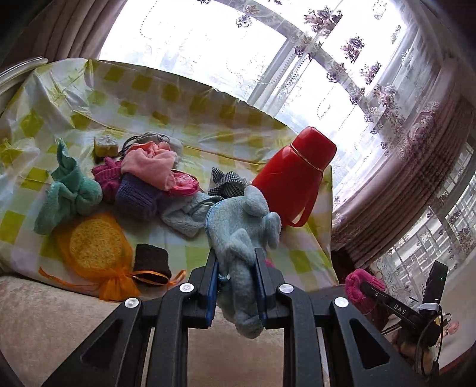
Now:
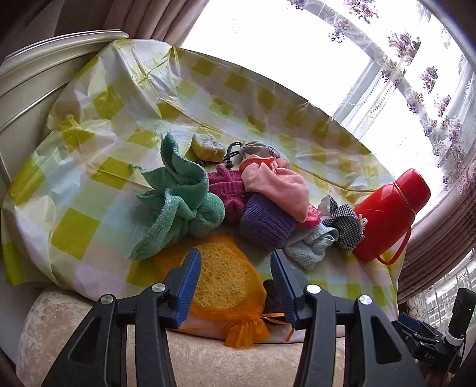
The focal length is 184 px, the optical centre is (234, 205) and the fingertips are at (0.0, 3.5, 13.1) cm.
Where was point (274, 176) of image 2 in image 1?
[140, 156]
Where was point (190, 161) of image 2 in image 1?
[70, 157]
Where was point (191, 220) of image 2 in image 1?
[75, 201]
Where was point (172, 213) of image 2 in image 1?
[55, 194]
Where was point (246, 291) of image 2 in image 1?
[117, 254]
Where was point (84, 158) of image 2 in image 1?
[16, 171]
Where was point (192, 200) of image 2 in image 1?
[72, 185]
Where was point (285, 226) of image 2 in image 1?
[148, 196]
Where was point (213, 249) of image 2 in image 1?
[94, 224]
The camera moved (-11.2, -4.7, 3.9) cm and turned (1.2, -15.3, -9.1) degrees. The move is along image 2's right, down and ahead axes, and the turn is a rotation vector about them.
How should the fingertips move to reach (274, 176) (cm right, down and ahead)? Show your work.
In image 1: (140, 156)
Lens distortion: too large to triangulate
Depth ~ 23.9 cm
Right of the camera = (x - centre x) * depth / focal length = (274 - 234) * 23.9 / 184 = 5.2 cm
Down from the camera = (y - centre y) * depth / focal length = (176 - 205) * 23.9 / 184 = -3.8 cm
From the fingertips = (right, down, depth) - fingertips = (5.2, -3.8, 23.9) - (0.0, 3.5, 13.1) = (5.2, -7.3, 10.8) cm
Would closing now pinch that exact spot? no
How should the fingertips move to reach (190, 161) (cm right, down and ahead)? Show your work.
In image 1: (70, 157)
Lens distortion: too large to triangulate
Depth ~ 17.5 cm
Right of the camera ~ -4.4 cm
Down from the camera ~ -4.3 cm
From the fingertips = (right, down, depth) - fingertips = (-4.4, -4.3, 17.5) - (0.0, 3.5, 13.1) = (-4.4, -7.8, 4.4) cm
Would closing now pinch that exact spot? no
